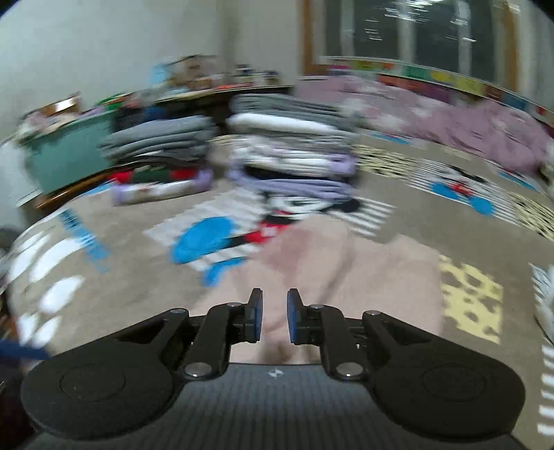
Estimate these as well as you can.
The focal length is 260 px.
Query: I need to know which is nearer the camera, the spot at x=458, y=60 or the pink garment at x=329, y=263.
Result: the pink garment at x=329, y=263
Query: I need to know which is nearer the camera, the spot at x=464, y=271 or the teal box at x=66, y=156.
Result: the spot at x=464, y=271
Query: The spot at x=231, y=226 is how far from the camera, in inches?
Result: approx. 15.6 inches
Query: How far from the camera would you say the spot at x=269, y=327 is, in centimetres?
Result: approx. 19.2 centimetres
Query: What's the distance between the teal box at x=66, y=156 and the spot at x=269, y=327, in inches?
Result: approx. 47.8 inches
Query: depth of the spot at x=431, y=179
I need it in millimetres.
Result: approx. 579 millimetres
